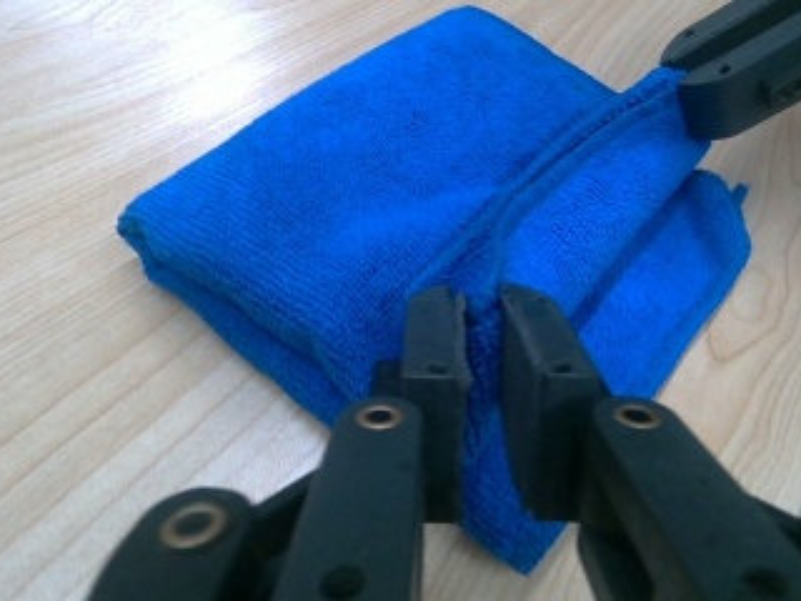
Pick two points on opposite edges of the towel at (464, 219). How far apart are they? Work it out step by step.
Actual size ≈ 13.7 cm
Edges: (301, 93), (667, 377)
Size in pixels = √((667 − 301)² + (377 − 93)²) = 463 px
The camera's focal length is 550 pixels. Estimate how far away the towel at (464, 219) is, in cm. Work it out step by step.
Depth = focal length × actual size ÷ size in pixels = 550 × 13.7 ÷ 463 = 16.3 cm
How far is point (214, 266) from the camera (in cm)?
13.2
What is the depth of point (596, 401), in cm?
7.3
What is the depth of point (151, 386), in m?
0.139
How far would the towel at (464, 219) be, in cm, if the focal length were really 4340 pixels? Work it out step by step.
Depth = focal length × actual size ÷ size in pixels = 4340 × 13.7 ÷ 463 = 128.4 cm
